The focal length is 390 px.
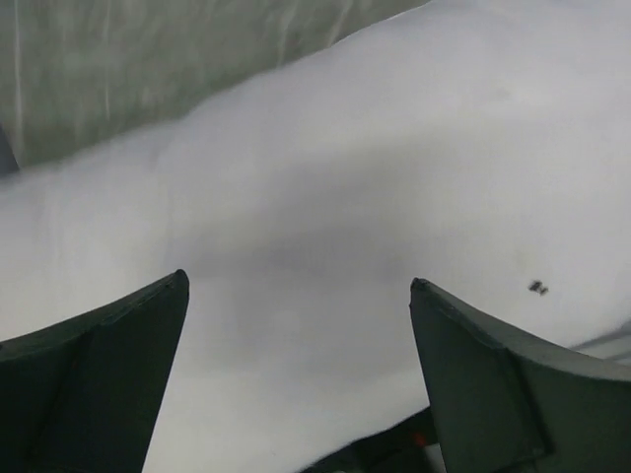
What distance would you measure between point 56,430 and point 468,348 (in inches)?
3.59

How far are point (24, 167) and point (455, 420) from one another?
1.344 feet

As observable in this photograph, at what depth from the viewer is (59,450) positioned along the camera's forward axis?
78mm

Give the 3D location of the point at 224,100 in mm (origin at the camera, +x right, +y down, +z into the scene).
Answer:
(-53, -82, 226)

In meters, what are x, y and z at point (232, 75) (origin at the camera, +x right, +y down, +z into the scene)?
(-0.076, -0.151, 0.355)

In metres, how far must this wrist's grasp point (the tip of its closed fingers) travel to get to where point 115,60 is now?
0.314

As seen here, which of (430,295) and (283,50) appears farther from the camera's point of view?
(283,50)

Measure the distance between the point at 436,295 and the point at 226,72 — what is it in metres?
0.312

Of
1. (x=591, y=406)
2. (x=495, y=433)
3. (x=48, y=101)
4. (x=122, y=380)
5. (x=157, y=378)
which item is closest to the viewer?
(x=591, y=406)

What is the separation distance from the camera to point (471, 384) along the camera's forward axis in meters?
0.092

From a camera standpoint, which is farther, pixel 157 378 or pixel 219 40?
pixel 219 40

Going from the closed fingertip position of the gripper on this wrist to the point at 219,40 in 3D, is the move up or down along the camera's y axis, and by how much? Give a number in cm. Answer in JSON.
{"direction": "up", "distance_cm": 19.8}

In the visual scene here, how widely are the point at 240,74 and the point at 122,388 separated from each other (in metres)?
0.320

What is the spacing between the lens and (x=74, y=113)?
0.347 metres

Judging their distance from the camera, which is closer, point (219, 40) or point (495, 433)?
point (495, 433)

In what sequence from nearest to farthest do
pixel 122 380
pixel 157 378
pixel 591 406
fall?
1. pixel 591 406
2. pixel 122 380
3. pixel 157 378

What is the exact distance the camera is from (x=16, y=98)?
0.344m

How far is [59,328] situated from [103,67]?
1.089 feet

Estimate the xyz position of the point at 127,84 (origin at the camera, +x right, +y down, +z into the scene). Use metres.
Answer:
(-0.169, -0.140, 0.347)

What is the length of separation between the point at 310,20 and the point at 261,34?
0.153 feet

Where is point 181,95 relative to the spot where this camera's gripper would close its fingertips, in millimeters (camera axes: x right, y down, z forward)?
(-116, -150, 204)

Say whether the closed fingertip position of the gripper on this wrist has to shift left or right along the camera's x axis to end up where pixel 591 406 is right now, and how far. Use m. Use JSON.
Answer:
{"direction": "right", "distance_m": 0.044}

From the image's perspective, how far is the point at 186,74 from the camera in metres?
0.351

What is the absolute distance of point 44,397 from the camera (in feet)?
0.236

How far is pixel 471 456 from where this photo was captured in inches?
3.61

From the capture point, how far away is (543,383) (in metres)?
0.063

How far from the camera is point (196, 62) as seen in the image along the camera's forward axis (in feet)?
1.147
